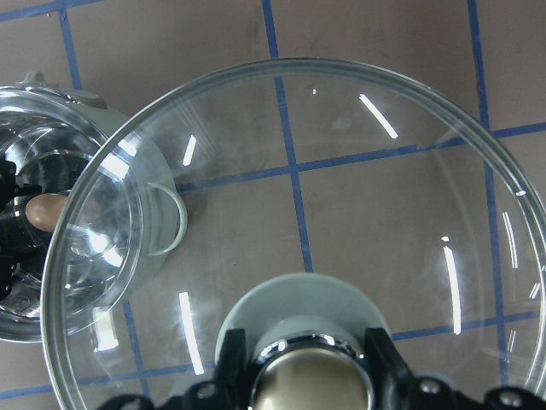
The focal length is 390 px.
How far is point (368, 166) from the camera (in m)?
0.484
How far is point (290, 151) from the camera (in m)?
0.482
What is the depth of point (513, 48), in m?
0.464
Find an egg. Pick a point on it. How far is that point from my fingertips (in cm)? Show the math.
Where the fingertips would meet: pixel (304, 350), depth ≈ 16.0 cm
Egg: pixel (44, 208), depth ≈ 42.0 cm
Forward = object depth - fingertip depth = 42.0 - 16.0 = 26.0 cm
Right of the fingertips ≈ -26.0 cm
Down from the fingertips ≈ -5.3 cm
Distance = sqrt(forward^2 + right^2 + down^2) = sqrt(26.0^2 + (-26.0)^2 + (-5.3)^2) = 37.1 cm
